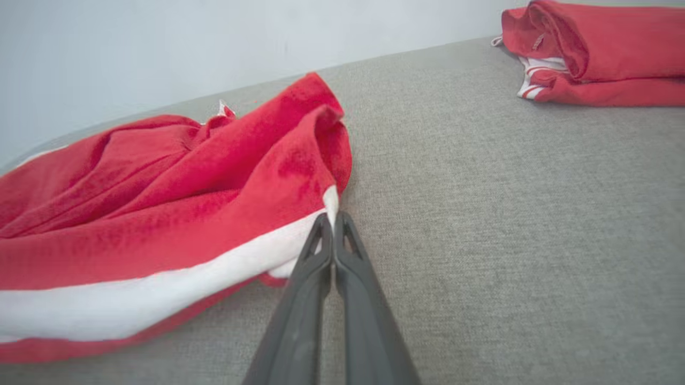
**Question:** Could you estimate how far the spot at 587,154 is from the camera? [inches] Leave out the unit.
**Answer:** 5.9

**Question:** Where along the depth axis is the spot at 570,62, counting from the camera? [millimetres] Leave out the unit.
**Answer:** 183

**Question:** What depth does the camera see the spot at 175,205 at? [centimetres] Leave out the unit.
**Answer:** 14.7

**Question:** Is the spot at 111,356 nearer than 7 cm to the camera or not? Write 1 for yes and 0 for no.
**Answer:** 0

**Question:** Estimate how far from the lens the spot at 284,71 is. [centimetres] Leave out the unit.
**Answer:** 54.6

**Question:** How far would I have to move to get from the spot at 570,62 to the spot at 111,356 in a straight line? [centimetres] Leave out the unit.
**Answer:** 34.8

